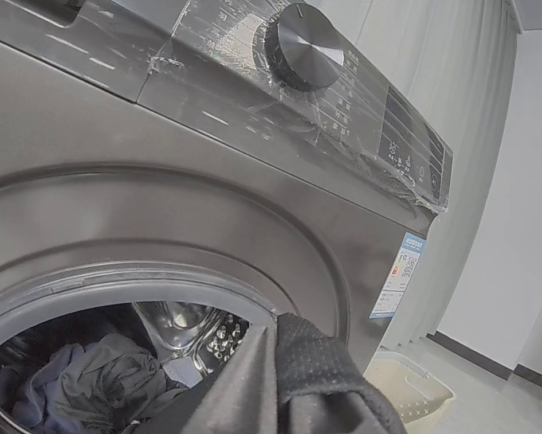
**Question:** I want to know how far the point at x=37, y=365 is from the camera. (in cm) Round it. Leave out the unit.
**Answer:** 35

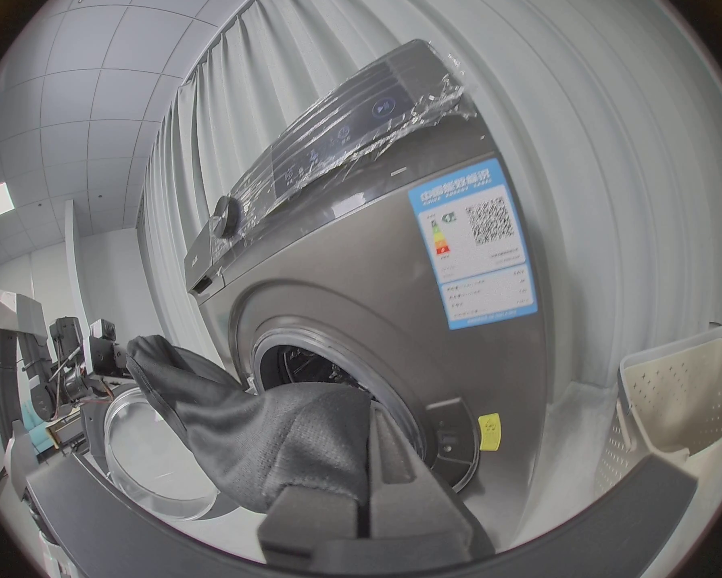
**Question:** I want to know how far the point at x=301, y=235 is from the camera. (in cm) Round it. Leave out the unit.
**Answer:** 20

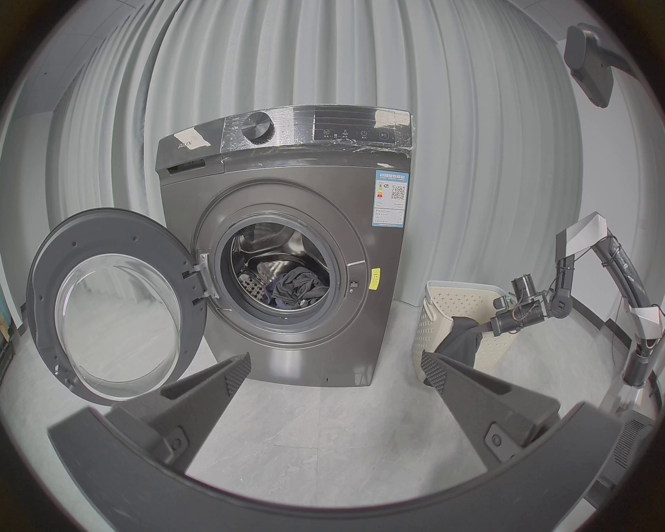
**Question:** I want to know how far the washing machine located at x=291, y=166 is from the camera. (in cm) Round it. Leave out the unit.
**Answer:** 31

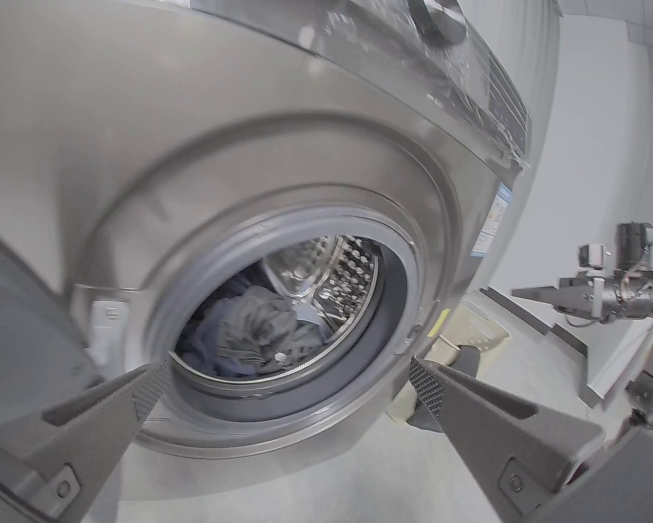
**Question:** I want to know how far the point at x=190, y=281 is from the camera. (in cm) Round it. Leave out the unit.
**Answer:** 16

